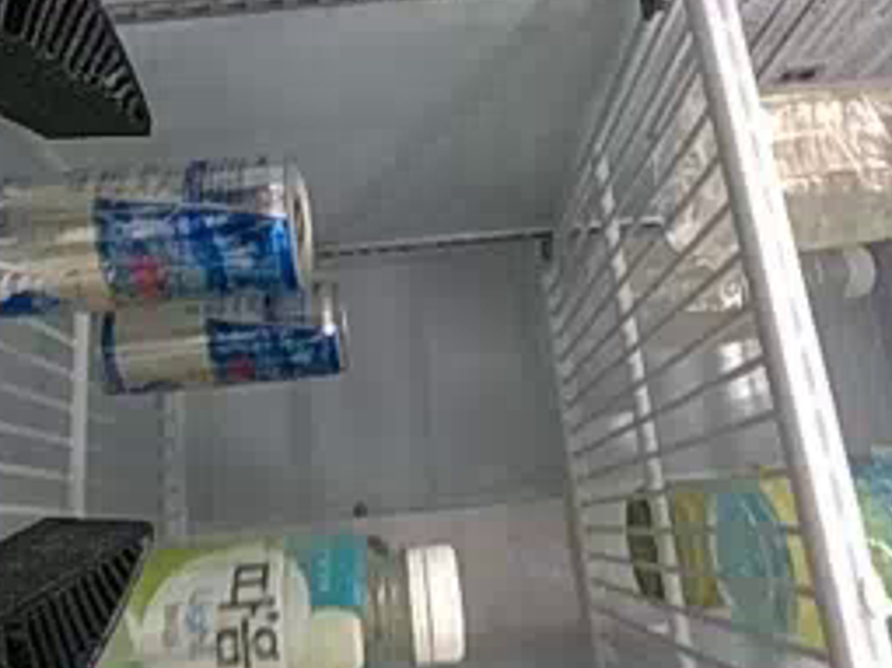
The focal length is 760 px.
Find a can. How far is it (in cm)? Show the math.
Position in the image: (257, 337)
Opposite edges: (103, 354), (343, 328)
Apparent size = √((343 − 103)² + (354 − 328)²) = 241 px
Real size ≈ 12.5 cm
Depth = focal length × real size ÷ apparent size = 760 × 12.5 ÷ 241 = 39.4 cm
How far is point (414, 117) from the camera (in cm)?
38.8
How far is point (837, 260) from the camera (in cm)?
41.2
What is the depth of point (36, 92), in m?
0.153
